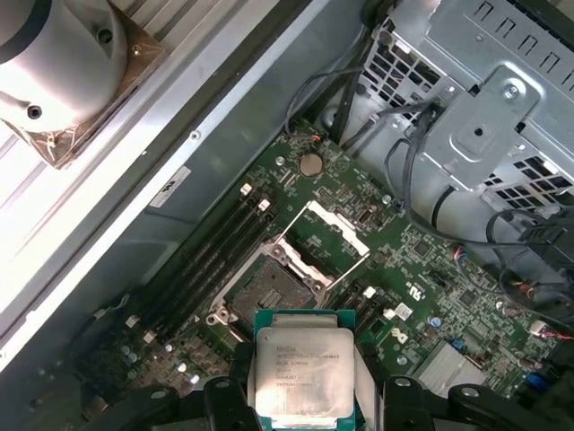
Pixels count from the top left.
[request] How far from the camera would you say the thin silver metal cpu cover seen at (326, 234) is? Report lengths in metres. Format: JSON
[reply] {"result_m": 0.315}
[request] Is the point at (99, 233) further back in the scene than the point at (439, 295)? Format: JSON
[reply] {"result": false}
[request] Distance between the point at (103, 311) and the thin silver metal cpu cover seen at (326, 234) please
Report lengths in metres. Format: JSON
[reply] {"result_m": 0.191}
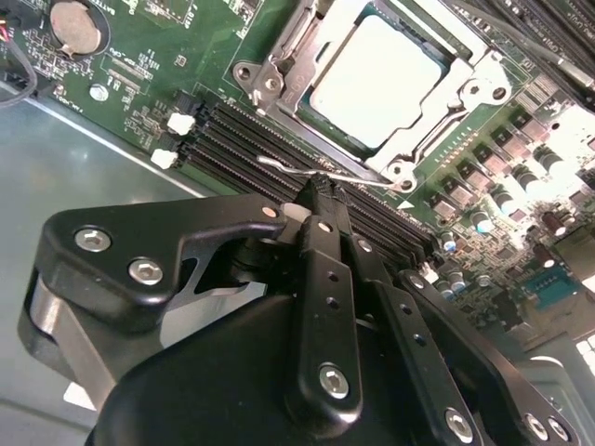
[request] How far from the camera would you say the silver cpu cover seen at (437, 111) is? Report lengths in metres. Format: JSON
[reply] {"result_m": 0.156}
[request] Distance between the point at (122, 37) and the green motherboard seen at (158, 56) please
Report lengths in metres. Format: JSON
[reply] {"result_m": 0.016}
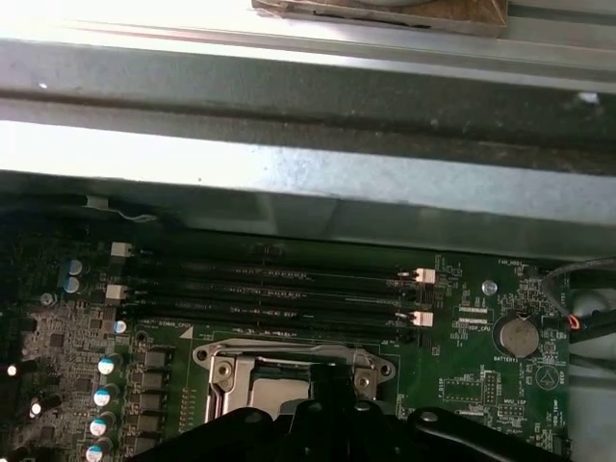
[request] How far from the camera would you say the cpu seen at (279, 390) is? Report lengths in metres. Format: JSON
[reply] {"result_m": 0.185}
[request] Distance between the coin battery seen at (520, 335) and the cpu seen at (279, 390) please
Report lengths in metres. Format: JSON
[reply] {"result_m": 0.124}
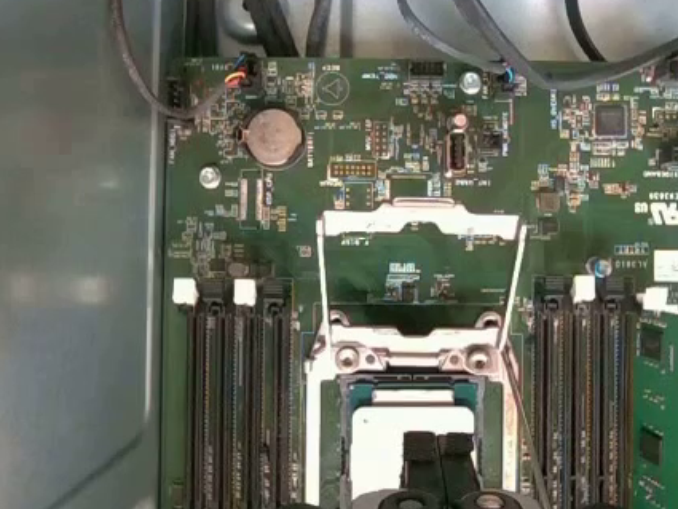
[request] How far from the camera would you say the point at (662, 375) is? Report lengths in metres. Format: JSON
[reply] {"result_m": 0.199}
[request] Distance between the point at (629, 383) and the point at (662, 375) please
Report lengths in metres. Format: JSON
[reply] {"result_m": 0.020}
